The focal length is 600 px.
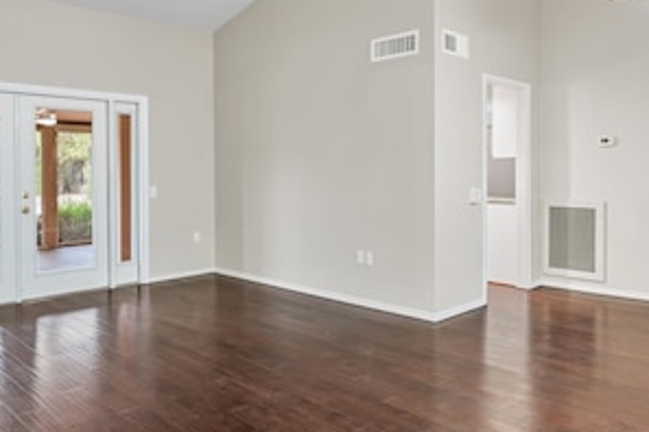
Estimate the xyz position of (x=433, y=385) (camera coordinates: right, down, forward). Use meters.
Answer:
(0.66, 1.00, 3.64)

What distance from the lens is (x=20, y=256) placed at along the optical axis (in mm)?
5795

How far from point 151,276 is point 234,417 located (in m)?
3.83

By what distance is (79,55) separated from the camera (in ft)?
19.7

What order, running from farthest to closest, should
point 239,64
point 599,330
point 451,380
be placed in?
point 239,64 → point 599,330 → point 451,380

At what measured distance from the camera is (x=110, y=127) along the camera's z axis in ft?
20.8

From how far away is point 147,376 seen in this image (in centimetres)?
382

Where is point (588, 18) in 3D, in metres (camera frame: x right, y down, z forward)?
(2.65, -1.99, 5.77)

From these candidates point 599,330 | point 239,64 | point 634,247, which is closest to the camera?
point 599,330

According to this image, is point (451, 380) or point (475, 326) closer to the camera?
point (451, 380)

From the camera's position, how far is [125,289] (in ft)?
21.0

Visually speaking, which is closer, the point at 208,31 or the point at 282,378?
the point at 282,378

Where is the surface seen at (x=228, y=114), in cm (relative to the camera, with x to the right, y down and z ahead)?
(-112, -121, 693)

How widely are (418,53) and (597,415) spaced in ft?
9.94

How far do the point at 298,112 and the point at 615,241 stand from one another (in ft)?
11.1

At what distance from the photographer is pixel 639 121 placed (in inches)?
219

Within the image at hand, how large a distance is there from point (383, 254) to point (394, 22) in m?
2.04

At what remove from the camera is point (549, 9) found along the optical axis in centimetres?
602

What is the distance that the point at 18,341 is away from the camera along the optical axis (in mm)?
4608

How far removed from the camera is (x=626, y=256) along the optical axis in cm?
576

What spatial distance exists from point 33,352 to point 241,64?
3.76m

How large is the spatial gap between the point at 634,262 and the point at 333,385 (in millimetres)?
3626
